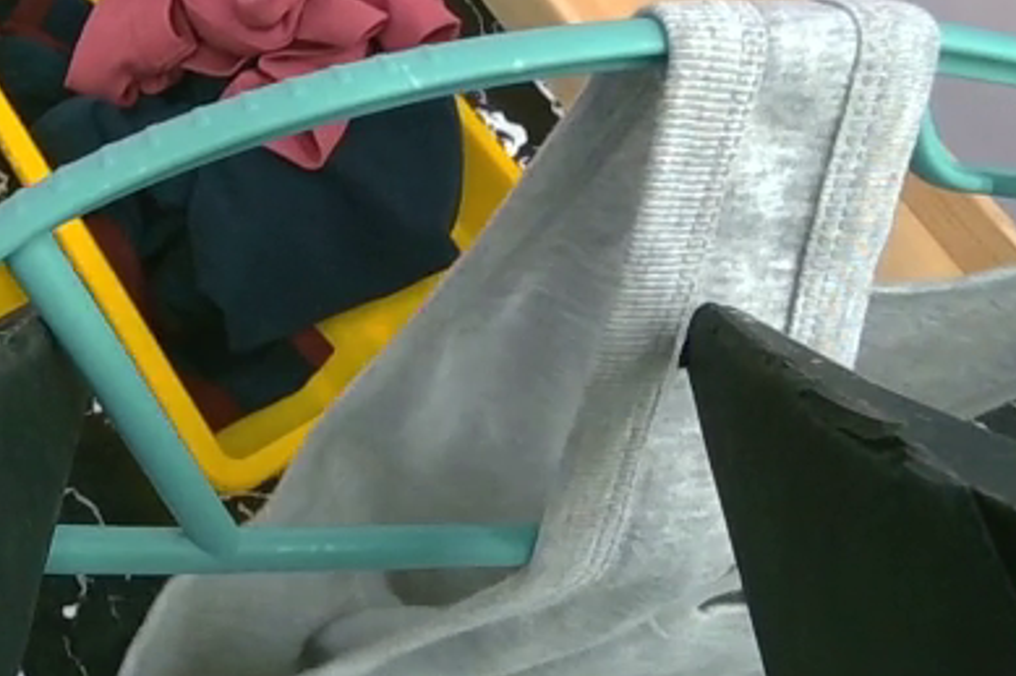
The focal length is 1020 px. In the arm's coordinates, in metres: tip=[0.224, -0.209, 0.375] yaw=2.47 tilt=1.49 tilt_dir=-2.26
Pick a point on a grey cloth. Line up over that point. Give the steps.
Grey cloth: at (730, 173)
Spot straight below the gripper: (305, 474)
Error right in the image ≈ 0.039 m
Error up in the image ≈ 0.015 m
Image right, in the arm's axes = (cos(yaw), sin(yaw)) = (cos(2.47), sin(2.47)) = (-0.783, 0.622)
Image up, in the arm's axes = (-sin(yaw), cos(yaw)) = (-0.622, -0.783)
Move = error right · image right + error up · image up = 0.039 · (-0.783, 0.622) + 0.015 · (-0.622, -0.783) = (-0.040, 0.013) m
New position = tip + move = (0.224, -0.209) + (-0.040, 0.013) = (0.184, -0.196) m
Distance to move = √((-0.040)² + 0.013²) = 0.042 m
Lined up before the move (within 0.02 m)? 0.042 ≥ 0.02, so no
